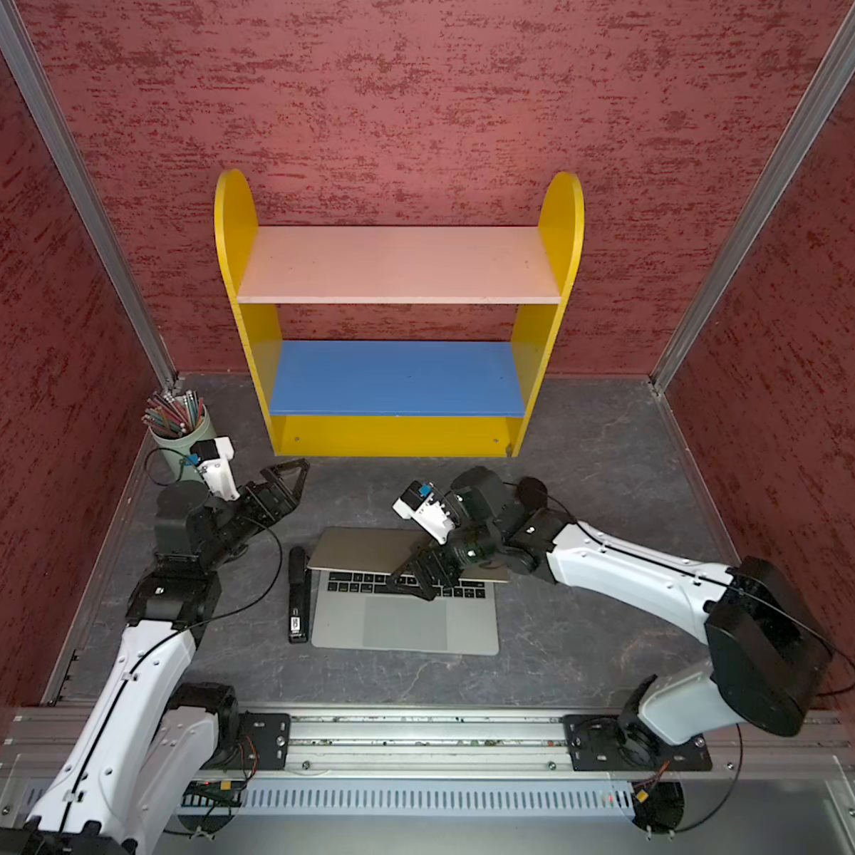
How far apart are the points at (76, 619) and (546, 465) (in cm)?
93.6
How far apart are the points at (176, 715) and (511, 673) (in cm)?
49.4
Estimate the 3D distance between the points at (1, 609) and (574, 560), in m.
0.783
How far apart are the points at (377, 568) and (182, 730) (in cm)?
31.4
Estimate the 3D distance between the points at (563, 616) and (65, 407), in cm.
92.4
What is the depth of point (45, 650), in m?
0.844
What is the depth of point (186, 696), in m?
0.664
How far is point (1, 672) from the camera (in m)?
0.746
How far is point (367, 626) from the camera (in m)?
0.855
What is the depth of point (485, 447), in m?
1.087
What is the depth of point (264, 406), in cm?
96.5
